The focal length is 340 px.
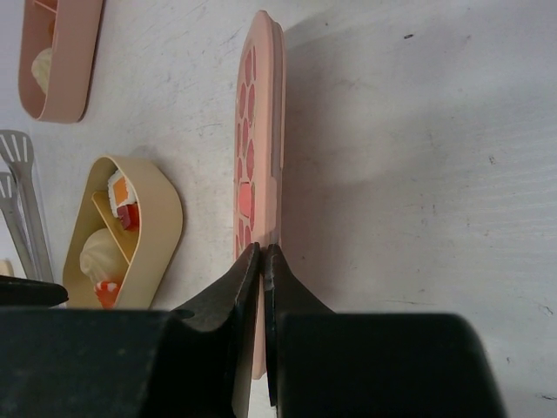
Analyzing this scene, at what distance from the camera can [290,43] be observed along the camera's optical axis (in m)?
0.213

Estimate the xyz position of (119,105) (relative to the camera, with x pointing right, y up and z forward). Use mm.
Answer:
(-164, 112, 349)

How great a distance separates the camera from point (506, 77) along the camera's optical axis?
0.144 m

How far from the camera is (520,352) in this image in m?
0.146

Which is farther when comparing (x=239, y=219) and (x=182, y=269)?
(x=182, y=269)

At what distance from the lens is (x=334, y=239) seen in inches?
7.89

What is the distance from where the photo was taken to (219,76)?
0.834ft

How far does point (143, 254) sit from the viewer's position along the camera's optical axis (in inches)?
10.40

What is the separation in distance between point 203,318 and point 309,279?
147mm

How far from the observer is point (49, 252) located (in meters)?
0.499

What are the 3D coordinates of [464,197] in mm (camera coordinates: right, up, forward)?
(86, 8, 157)

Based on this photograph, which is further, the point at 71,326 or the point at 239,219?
the point at 239,219

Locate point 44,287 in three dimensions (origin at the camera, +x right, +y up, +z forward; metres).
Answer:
(-0.167, -0.052, 0.240)

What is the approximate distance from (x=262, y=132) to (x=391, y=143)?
0.234 feet

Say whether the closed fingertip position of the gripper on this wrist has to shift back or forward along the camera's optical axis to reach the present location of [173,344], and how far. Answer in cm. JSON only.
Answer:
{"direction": "back", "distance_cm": 11.4}

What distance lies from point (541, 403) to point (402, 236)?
8.9 cm

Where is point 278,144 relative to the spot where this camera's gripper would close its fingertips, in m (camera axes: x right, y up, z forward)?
(0.006, 0.047, 0.002)

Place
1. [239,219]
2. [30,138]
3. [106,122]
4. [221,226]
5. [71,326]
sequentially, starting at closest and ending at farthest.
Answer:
[71,326] < [239,219] < [221,226] < [106,122] < [30,138]

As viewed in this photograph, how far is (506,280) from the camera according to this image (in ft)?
0.484

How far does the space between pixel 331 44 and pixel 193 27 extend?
0.134 meters

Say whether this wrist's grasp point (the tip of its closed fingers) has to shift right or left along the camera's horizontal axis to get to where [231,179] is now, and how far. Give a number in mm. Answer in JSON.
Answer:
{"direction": "left", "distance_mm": 29}

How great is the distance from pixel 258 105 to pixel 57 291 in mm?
207

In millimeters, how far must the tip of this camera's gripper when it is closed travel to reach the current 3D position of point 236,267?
39

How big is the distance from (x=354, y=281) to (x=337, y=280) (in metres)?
0.011

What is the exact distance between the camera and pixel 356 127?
0.188 meters

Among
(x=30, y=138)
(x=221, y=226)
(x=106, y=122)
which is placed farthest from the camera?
(x=30, y=138)

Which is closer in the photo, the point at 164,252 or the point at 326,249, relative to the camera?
the point at 326,249
